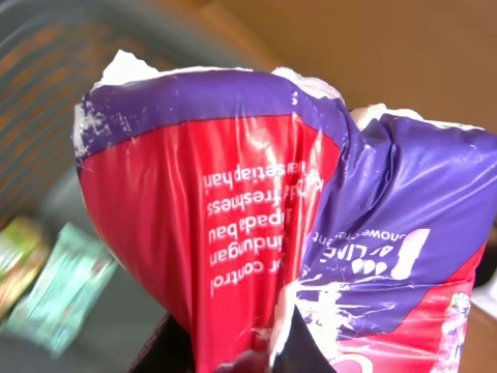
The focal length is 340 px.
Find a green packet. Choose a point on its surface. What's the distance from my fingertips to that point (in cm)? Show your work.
Where the fingertips would meet: pixel (221, 306), depth ≈ 9.5 cm
Green packet: pixel (45, 320), depth ≈ 37.4 cm
Forward = object depth - fingertip depth = 37.4 - 9.5 = 27.9 cm
Right of the fingertips ≈ -20.0 cm
Down from the fingertips ≈ 11.6 cm
Straight-line distance = √(forward² + right² + down²) = √(27.9² + (-20.0)² + 11.6²) = 36.2 cm
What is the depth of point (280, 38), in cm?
61.4
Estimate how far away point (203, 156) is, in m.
0.066
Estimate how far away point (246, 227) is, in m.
0.068
